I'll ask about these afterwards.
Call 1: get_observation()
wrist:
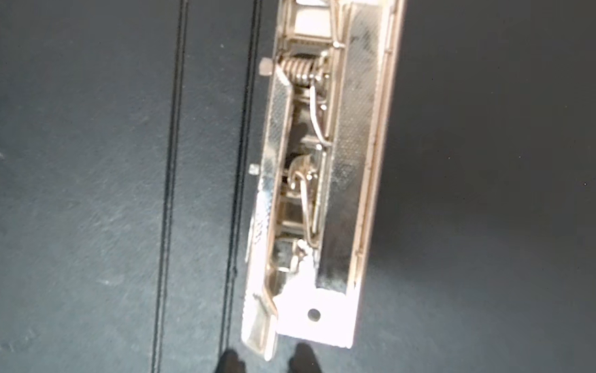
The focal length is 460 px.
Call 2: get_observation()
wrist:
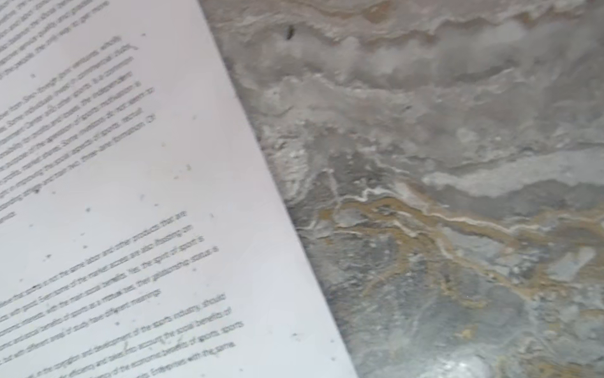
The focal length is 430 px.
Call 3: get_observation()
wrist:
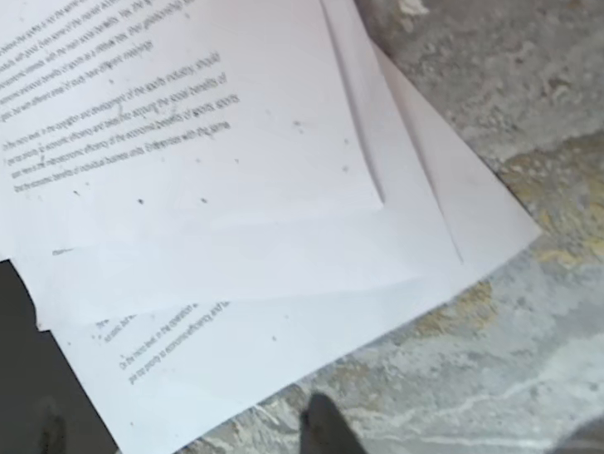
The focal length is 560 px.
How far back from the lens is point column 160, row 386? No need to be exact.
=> 244 millimetres
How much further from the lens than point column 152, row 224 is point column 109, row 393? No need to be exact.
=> 55 millimetres
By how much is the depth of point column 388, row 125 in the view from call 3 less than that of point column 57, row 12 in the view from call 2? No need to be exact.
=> 36 millimetres
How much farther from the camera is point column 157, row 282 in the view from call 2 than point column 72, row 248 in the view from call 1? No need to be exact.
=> 34 millimetres
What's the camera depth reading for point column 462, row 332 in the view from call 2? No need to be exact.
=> 197 millimetres
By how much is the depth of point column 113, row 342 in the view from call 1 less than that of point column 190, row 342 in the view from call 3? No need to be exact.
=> 62 millimetres
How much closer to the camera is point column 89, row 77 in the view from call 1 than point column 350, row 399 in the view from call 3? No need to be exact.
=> 56 millimetres
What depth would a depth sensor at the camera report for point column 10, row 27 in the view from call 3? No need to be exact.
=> 212 millimetres
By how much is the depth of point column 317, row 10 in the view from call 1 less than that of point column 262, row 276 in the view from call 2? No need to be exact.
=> 67 millimetres
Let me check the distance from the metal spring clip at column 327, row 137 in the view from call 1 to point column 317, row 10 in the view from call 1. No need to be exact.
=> 34 millimetres
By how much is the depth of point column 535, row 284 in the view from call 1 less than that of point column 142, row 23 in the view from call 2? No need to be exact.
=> 43 millimetres
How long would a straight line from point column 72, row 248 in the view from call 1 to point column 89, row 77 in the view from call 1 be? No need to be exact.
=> 55 millimetres
